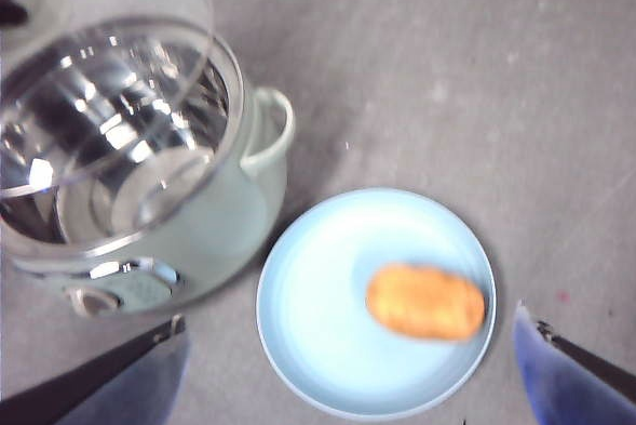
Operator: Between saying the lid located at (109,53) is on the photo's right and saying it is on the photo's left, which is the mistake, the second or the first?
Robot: The first
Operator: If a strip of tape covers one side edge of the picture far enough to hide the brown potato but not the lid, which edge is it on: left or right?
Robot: Right
